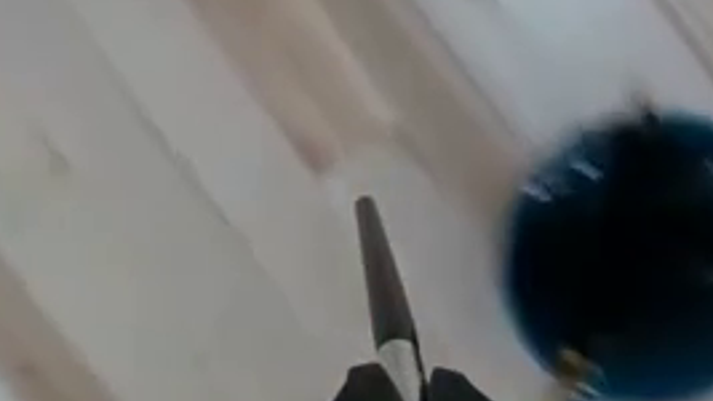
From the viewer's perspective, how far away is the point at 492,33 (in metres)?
0.37

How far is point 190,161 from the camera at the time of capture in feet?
1.27

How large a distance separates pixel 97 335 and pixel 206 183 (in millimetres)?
87

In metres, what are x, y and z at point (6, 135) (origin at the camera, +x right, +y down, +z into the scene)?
(-0.160, -0.030, 0.393)

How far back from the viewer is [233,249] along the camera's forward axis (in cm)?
38.6

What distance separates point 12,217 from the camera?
39.4 cm

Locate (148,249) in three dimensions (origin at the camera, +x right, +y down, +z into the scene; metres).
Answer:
(-0.095, 0.023, 0.389)

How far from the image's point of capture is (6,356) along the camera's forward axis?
0.40m

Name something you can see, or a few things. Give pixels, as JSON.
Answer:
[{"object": "thin dark paintbrush", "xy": [383, 295]}]

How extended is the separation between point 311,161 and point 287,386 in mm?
101

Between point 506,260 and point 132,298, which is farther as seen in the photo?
point 132,298

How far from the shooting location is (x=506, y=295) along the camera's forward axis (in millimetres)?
256

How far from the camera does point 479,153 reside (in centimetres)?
37.6

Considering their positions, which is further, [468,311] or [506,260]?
[468,311]

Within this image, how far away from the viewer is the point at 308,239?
1.257 feet

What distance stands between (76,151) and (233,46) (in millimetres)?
86

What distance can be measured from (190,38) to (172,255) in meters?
0.10

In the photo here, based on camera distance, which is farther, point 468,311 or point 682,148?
point 468,311
